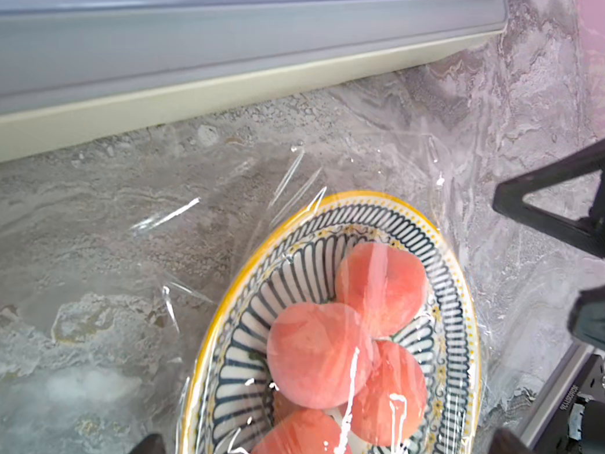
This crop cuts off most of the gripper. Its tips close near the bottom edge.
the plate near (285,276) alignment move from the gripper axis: 2.3 centimeters to the left, 2.5 centimeters down
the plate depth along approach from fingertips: 10.9 centimeters
